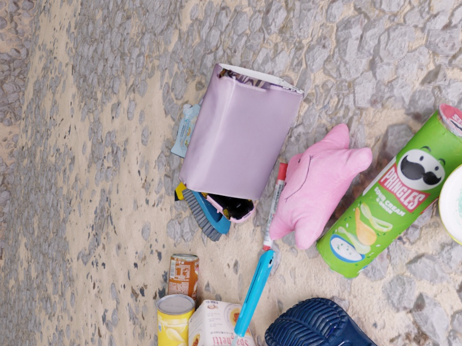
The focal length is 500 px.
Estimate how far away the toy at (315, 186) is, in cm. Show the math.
Edges: (348, 128), (270, 237)
Real span across the line of sight ≈ 18.8 cm
Span in the image = √((348 − 270)² + (237 − 128)²) = 134 px
Distance = focal length × real span / span in the image = 500 × 18.8 / 134 = 70.1 cm
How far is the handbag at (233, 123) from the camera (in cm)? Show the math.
Edges: (259, 71), (219, 195)
Real span across the line of sight ≈ 20.8 cm
Span in the image = √((259 − 219)² + (195 − 71)²) = 130 px
Distance = focal length × real span / span in the image = 500 × 20.8 / 130 = 80.0 cm
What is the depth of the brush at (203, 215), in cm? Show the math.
Edges: (182, 190), (226, 233)
Real span across the line of sight ≈ 11.5 cm
Span in the image = √((226 − 182)² + (233 − 190)²) = 62 px
Distance = focal length × real span / span in the image = 500 × 11.5 / 62 = 92.7 cm
